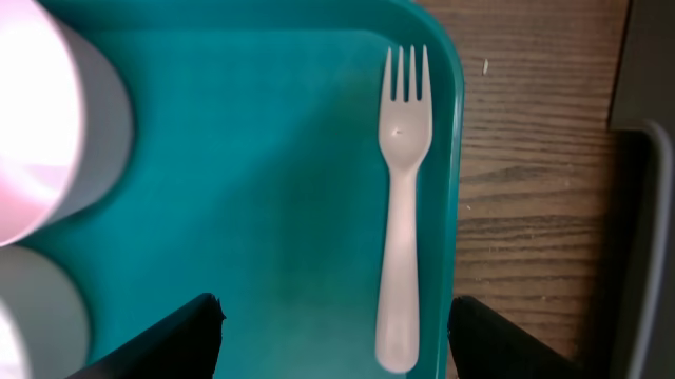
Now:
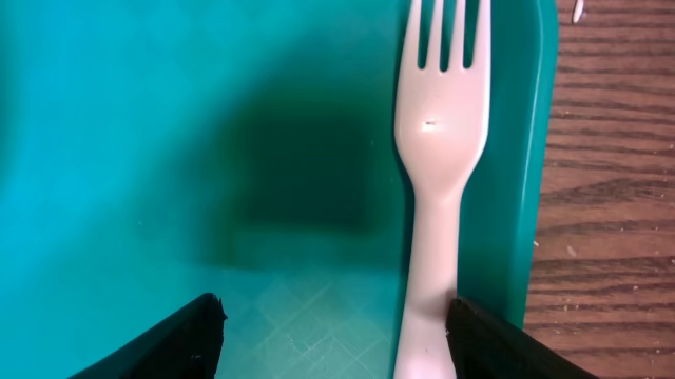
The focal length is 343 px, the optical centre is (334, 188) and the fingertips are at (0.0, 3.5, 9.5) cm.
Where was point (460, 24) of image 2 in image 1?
[413, 75]
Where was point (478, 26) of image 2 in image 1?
[422, 75]
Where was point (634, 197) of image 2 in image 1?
[527, 178]
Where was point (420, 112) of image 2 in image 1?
[392, 125]
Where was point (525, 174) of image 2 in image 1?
[451, 161]
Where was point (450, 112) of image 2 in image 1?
[410, 124]
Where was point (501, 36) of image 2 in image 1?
[436, 83]
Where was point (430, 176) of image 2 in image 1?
[398, 161]
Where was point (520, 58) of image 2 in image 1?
[446, 95]
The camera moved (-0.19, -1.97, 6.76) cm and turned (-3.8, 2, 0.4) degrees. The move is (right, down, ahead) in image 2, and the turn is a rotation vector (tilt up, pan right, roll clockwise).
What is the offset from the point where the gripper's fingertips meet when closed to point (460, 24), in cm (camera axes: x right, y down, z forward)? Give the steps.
Same point in image 1: (413, 75)
Lens distortion: small
Corrected for the turn = (413, 75) rotated by (3.8, -2, -0.4) degrees = (401, 50)
Parallax in x = 401 - 460 = -59 px
Pixels from centre = 401 - 334 = 67 px
Depth = (focal length × move right - pixels from centre × move ahead) / parallax = (343 × (-0.19) - 67 × 6.76) / (-59) = (-65.17 - 452.92) / (-59) = -518.09 / (-59) = 8.8 cm
Right of the camera = (x - centre x) × depth / focal length = (460 - 334) × 8.8 / 343 = 3.2 cm
Down from the camera = (y - centre y) × depth / focal length = (24 - 188) × 8.8 / 343 = -4.2 cm
From the fingertips = (right, down, depth) - fingertips = (3.2, -4.2, 8.8) - (0.0, 3.5, 9.5) = (3.2, -7.7, -0.7) cm
Between the fingers? no
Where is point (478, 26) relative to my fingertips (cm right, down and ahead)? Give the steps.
Same point in image 1: (422, 75)
Lens distortion: small
Corrected for the turn = (422, 75) rotated by (3.8, -2, -0.4) degrees = (410, 50)
Parallax in x = 410 - 478 = -68 px
Pixels from centre = 410 - 334 = 76 px
Depth = (focal length × move right - pixels from centre × move ahead) / parallax = (343 × (-0.19) - 76 × 6.76) / (-68) = (-65.17 - 513.76) / (-68) = -578.93 / (-68) = 8.5 cm
Right of the camera = (x - centre x) × depth / focal length = (478 - 334) × 8.5 / 343 = 3.6 cm
Down from the camera = (y - centre y) × depth / focal length = (26 - 188) × 8.5 / 343 = -4.0 cm
From the fingertips = (right, down, depth) - fingertips = (3.6, -4.0, 8.5) - (0.0, 3.5, 9.5) = (3.6, -7.5, -1.0) cm
Between the fingers? no
